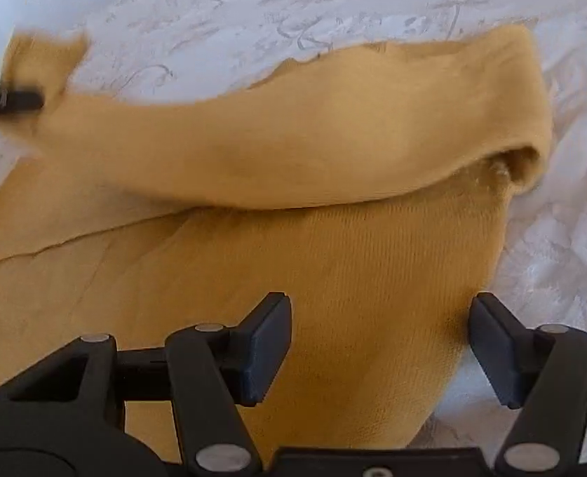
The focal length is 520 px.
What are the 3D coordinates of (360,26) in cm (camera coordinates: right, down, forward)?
(4.9, -16.5, 38.1)

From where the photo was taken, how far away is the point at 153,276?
0.236 m

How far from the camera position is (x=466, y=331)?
139 millimetres

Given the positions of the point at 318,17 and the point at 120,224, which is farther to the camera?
the point at 318,17

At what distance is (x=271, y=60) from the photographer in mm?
394

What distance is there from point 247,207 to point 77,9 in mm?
1606

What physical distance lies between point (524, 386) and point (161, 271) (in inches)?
7.01

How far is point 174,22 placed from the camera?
0.658 metres

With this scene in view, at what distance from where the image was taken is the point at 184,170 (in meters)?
0.250

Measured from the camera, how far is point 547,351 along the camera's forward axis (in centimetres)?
9.0

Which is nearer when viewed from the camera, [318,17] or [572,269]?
[572,269]

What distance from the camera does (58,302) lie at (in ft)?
0.839

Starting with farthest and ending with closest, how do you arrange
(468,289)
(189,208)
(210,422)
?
(189,208)
(468,289)
(210,422)

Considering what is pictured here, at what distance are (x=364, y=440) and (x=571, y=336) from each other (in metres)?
0.060

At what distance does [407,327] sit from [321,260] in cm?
4.4

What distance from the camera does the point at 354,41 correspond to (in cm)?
36.3

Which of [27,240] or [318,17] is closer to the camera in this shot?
[27,240]

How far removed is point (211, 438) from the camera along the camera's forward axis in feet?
0.218

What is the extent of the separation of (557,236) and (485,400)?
68 millimetres

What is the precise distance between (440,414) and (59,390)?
3.65 inches

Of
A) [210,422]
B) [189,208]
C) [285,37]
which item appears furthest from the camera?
[285,37]

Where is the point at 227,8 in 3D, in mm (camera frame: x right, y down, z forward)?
(-89, -279, 598)

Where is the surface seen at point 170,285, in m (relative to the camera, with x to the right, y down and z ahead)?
(-0.054, 0.021, 0.224)
